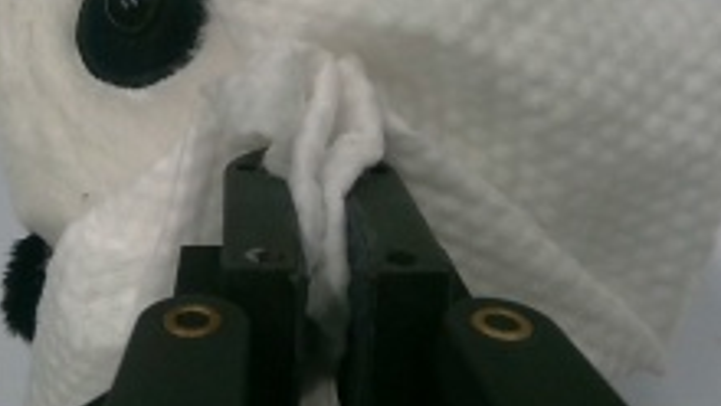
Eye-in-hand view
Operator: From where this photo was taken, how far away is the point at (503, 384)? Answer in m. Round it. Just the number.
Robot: 0.06
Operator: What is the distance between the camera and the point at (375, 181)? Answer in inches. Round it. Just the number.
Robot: 4
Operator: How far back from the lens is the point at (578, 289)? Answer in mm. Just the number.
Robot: 112
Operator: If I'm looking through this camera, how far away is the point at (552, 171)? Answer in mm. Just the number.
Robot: 112
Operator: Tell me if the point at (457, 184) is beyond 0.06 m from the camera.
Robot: yes
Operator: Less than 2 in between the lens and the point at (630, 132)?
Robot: no
